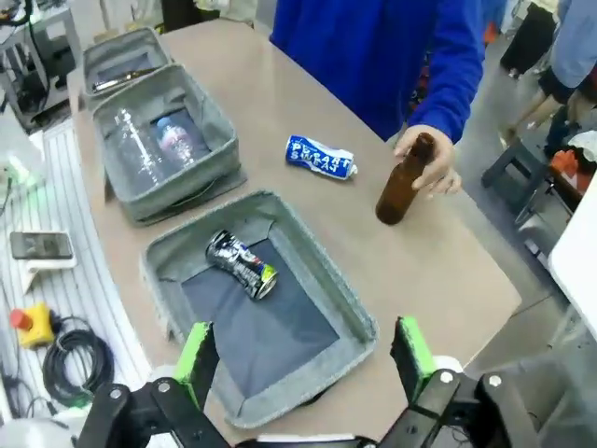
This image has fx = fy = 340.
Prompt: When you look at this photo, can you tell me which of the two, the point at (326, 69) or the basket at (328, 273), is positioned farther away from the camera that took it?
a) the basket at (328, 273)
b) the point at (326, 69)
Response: b)

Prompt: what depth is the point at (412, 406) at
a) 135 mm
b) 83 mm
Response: b)

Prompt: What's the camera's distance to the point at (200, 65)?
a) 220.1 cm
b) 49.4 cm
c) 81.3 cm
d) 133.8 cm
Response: c)

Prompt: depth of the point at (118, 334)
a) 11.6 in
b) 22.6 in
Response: b)

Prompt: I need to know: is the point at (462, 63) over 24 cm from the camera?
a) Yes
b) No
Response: a)

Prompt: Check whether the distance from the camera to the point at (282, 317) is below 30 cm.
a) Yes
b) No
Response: b)

